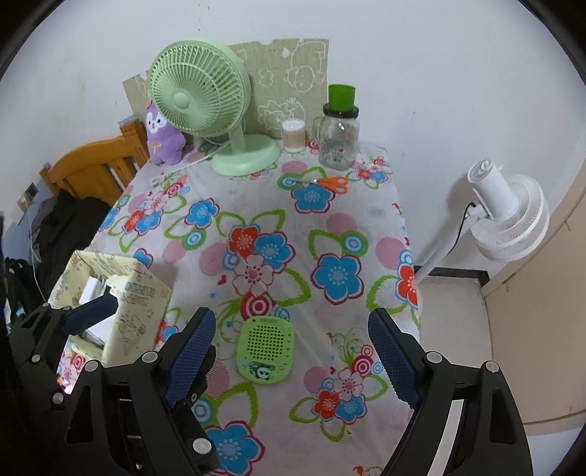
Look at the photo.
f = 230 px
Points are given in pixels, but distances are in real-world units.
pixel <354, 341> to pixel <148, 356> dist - 25.9 cm
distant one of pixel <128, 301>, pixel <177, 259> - Pixel <177, 259>
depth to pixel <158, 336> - 28.5 cm
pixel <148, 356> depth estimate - 6.7 cm
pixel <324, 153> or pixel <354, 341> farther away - Pixel <324, 153>
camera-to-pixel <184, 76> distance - 24.7 cm
